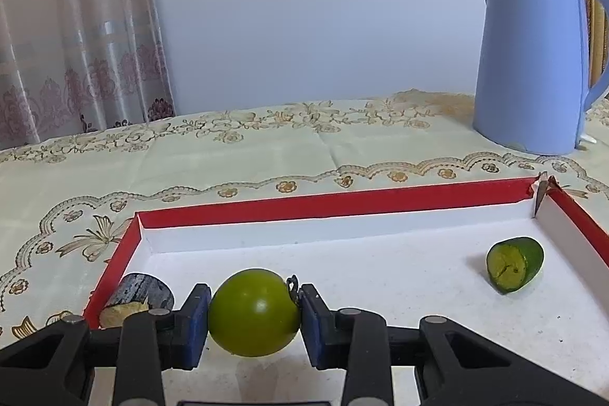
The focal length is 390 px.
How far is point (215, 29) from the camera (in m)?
1.110
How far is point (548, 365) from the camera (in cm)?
14.8
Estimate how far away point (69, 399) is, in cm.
5.8
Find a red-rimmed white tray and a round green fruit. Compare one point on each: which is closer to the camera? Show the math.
Red-rimmed white tray: pixel (404, 254), depth ≈ 24.5 cm
Round green fruit: pixel (252, 313), depth ≈ 12.3 cm
Comparison: 12.3 < 24.5
Closer to the camera: round green fruit
